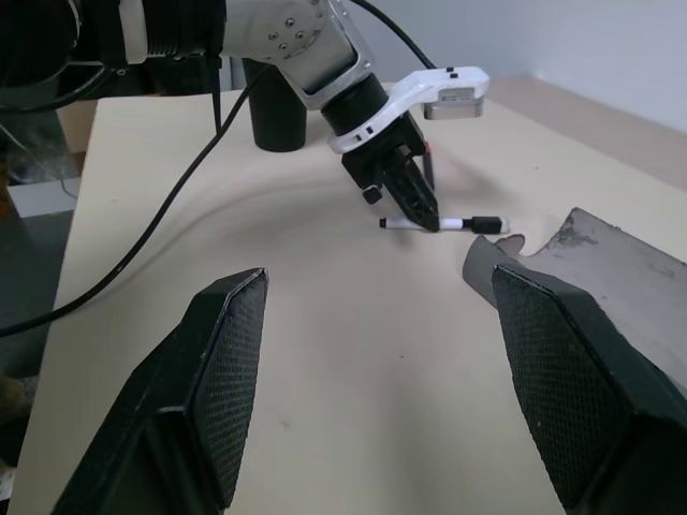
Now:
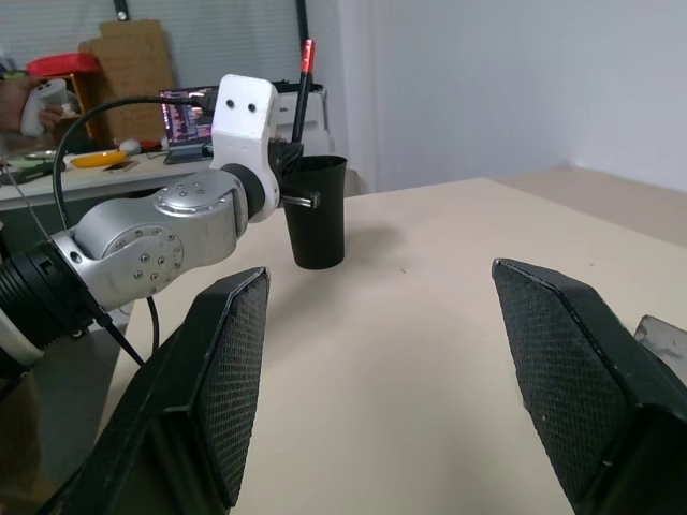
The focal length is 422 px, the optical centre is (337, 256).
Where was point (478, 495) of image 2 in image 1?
[417, 340]
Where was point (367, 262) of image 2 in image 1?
[327, 150]
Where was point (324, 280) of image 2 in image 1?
[284, 164]
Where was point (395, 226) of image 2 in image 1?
hidden
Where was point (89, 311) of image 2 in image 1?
moved
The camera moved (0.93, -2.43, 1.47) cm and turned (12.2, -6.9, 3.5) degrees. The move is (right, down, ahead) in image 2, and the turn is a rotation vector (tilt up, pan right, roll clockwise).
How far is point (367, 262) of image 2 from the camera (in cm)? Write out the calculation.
In image 1: (327, 150)
Lens distortion: small
With the camera's turn undone = (327, 150) rotated by (-12.2, 6.9, -3.5) degrees = (374, 241)
Shift in y = 241 - 262 = -21 px
Pixels from centre = 241 - 256 = -15 px
Depth = (focal length * move down - pixels from centre * move ahead) / shift = (422 * (-2.43) - (-15) * 1.47) / (-21) = (-1025.46 - (-22.05)) / (-21) = -1003.41 / (-21) = 47.8 cm
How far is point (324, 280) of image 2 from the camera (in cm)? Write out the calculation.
In image 1: (284, 164)
Lens distortion: small
With the camera's turn undone = (284, 164) rotated by (-12.2, 6.9, -3.5) degrees = (333, 257)
Shift in y = 257 - 280 = -23 px
Pixels from centre = 257 - 256 = 1 px
Depth = (focal length * move down - pixels from centre * move ahead) / shift = (422 * (-2.43) - 1 * 1.47) / (-23) = (-1025.46 - 1.47) / (-23) = -1026.93 / (-23) = 44.6 cm
